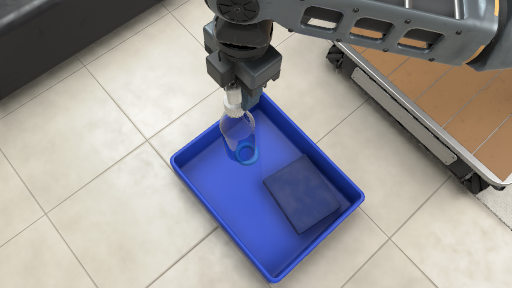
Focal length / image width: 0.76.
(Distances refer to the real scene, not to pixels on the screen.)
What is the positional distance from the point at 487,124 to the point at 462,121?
0.199 ft

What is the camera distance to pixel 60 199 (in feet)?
3.21

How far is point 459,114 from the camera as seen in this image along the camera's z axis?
3.141 ft

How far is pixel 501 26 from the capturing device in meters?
0.37

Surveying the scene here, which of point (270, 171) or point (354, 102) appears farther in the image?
point (354, 102)

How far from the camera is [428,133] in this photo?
966 millimetres

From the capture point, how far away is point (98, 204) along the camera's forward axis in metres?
0.98

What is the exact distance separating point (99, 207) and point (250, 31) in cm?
73.9

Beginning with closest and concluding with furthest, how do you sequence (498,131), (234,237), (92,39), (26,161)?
(234,237) → (498,131) → (26,161) → (92,39)

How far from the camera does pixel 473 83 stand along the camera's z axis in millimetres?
992

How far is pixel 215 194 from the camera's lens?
0.99 metres

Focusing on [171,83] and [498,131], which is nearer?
[498,131]

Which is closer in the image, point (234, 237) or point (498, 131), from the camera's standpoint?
point (234, 237)

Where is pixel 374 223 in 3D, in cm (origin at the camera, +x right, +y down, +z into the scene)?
(29.8, 20.0, 99.1)

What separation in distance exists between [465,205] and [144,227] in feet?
2.68

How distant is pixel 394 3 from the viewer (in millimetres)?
368

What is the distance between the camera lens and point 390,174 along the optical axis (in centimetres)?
104.1

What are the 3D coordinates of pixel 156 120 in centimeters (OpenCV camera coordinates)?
(-27.0, -6.4, 106.8)

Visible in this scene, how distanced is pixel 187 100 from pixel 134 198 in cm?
30.1

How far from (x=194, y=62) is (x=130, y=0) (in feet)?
0.79

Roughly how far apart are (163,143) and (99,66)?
307 mm

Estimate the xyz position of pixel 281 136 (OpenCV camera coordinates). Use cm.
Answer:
(6.9, -2.0, 106.1)

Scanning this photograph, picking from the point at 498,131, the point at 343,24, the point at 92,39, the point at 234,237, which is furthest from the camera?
the point at 92,39
